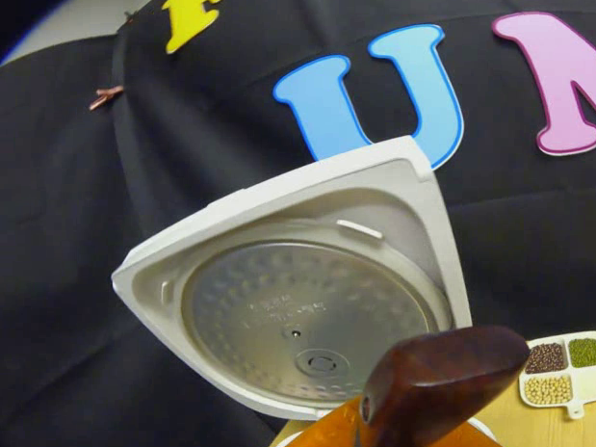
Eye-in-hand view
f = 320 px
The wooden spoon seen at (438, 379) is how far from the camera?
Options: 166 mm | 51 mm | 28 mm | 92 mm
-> 51 mm
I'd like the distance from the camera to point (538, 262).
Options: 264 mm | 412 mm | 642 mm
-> 412 mm
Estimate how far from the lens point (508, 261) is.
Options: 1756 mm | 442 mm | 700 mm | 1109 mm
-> 442 mm
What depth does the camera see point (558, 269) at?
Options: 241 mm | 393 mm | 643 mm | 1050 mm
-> 393 mm
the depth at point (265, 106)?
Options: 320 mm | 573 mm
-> 573 mm
